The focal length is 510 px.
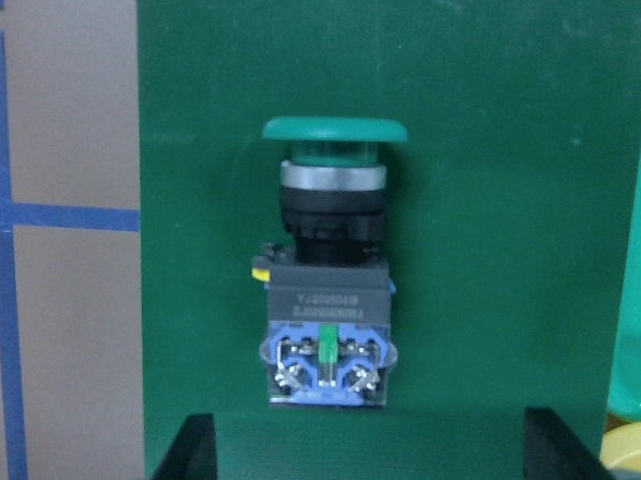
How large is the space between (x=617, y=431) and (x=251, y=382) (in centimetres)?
15.2

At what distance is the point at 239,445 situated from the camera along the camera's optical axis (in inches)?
6.64

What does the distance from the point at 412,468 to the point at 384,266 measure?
0.08m

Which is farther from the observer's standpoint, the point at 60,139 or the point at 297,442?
the point at 60,139

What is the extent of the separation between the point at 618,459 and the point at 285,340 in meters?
0.16

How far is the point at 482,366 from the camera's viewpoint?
160 mm

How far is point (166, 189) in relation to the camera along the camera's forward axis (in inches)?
6.15

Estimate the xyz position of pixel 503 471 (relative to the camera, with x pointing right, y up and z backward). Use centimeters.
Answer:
(6.0, -7.6, -16.5)

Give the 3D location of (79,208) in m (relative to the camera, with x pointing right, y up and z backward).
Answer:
(-0.109, 0.014, -0.231)

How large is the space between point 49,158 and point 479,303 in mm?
193

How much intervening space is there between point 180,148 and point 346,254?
6.2 cm

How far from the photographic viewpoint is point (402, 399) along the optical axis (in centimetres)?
16.3

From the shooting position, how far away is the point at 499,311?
0.515 feet

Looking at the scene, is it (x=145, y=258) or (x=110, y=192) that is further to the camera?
(x=110, y=192)

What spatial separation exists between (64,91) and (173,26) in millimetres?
101

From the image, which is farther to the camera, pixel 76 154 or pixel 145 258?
pixel 76 154

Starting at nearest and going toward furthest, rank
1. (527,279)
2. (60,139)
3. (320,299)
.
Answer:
(320,299)
(527,279)
(60,139)

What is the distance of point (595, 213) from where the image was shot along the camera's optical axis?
0.15 m

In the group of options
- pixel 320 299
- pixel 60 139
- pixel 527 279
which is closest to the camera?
pixel 320 299

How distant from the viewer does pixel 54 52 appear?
0.725ft

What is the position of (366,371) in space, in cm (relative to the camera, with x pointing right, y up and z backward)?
(1.2, -3.5, -13.3)

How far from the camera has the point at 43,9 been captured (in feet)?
0.72

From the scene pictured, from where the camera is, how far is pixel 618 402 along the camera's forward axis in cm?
20.6
